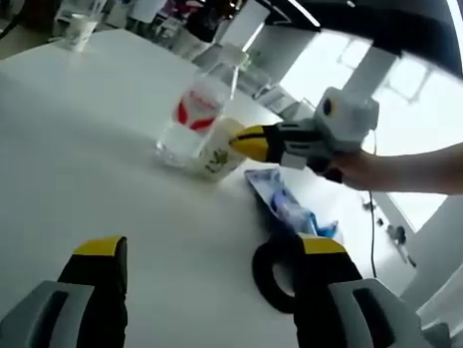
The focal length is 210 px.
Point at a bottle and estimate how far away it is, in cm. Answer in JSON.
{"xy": [199, 107], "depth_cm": 24.4}
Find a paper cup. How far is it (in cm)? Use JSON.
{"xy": [217, 160], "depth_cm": 29.3}
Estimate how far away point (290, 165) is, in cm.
25.4
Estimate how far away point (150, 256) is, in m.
0.168
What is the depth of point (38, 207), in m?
0.135
